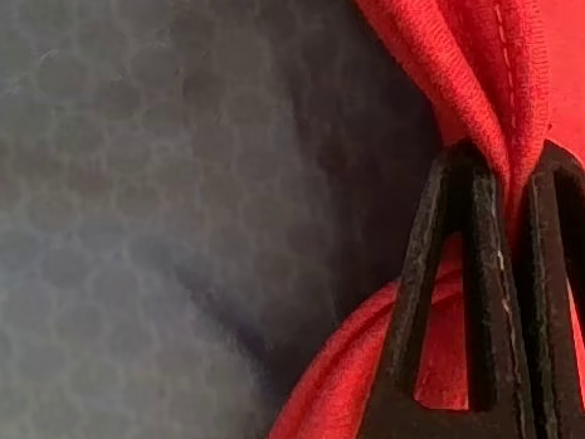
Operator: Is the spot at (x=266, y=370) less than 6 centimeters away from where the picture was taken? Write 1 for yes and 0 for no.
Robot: 0
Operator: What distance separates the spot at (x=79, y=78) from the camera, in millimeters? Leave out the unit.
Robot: 124
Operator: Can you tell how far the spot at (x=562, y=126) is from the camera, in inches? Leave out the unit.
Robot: 6.0
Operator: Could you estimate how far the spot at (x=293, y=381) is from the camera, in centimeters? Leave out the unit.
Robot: 14.9
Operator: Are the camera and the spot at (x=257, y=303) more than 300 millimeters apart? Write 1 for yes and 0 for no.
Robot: 0
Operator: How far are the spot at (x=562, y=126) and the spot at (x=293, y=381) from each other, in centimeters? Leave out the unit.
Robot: 7.0
